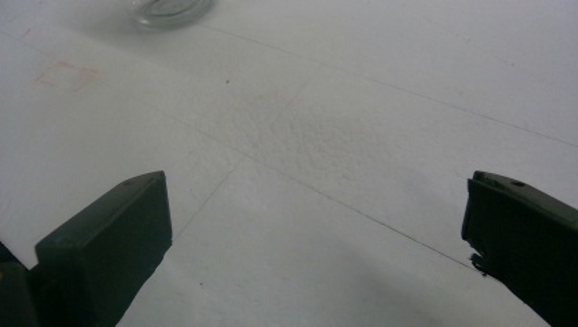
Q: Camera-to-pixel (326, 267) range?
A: That's 137 mm.
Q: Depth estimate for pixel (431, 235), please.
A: 142 mm or so.
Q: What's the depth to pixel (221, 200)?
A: The depth is 160 mm.
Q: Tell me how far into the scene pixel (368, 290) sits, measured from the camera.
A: That's 131 mm.
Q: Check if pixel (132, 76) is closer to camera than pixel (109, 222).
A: nope
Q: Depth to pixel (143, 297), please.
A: Pixel (143, 297) sits about 136 mm away.
